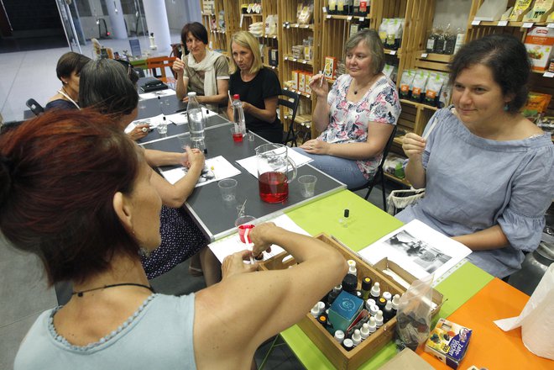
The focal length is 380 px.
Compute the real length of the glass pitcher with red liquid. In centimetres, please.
approximately 19 cm
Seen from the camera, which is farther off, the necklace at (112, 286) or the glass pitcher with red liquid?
the glass pitcher with red liquid
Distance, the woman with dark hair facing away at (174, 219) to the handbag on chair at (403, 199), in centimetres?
approximately 86 cm
